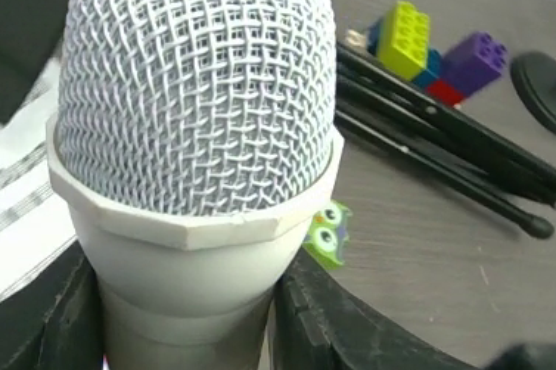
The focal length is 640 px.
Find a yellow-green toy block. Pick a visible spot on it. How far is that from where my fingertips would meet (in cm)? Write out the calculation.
Where the fingertips would meet: pixel (183, 256), depth ≈ 14.9 cm
Yellow-green toy block: pixel (404, 24), depth ≈ 50.3 cm
Ahead = object depth − fingertip depth = 50.3 − 14.9 = 35.4 cm
Right of the fingertips ≈ 16.9 cm
Down from the fingertips ≈ -14.1 cm
Distance = √(ahead² + right² + down²) = √(35.4² + 16.9² + (-14.1)²) = 41.7 cm
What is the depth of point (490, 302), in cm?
49.4
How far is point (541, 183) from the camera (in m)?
0.52
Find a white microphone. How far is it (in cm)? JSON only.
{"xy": [192, 137], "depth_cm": 8.4}
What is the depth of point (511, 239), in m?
0.55
